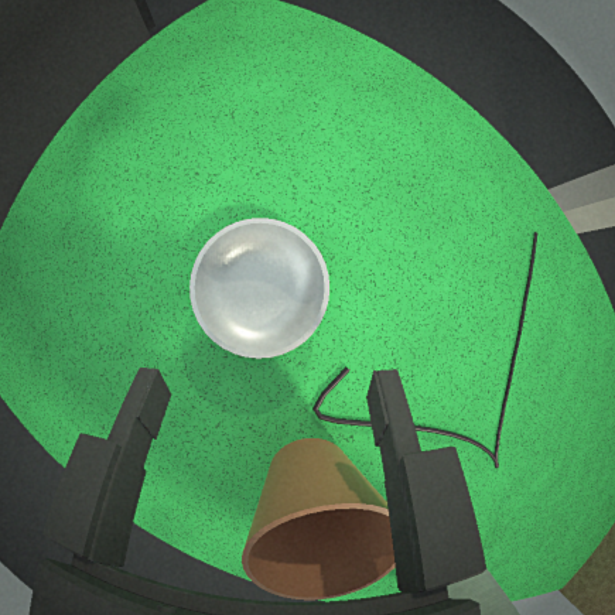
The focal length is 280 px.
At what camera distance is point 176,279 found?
171 millimetres

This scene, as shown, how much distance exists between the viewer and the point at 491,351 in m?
0.198

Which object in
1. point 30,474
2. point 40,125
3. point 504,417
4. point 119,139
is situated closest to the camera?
point 119,139

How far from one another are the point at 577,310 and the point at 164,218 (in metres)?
0.415

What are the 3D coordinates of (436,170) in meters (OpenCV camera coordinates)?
(0.104, -0.110, 0.191)

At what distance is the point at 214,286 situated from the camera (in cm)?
16.7

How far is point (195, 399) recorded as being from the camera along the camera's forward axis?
0.568ft

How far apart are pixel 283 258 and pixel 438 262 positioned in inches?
4.49

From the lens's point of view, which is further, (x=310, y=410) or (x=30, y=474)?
(x=30, y=474)

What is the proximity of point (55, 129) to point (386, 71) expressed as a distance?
1.779 ft

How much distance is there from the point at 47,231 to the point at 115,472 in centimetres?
21.1

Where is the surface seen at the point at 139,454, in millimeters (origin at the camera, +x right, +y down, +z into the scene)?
(-67, 59, 88)

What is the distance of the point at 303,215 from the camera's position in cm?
17.9

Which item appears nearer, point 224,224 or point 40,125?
point 224,224

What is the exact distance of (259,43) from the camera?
0.566 feet

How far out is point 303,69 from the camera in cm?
17.7

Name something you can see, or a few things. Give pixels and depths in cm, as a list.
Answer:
- cup [317, 539]: 14.1 cm
- bowl [259, 287]: 17.3 cm

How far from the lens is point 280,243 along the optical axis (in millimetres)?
170
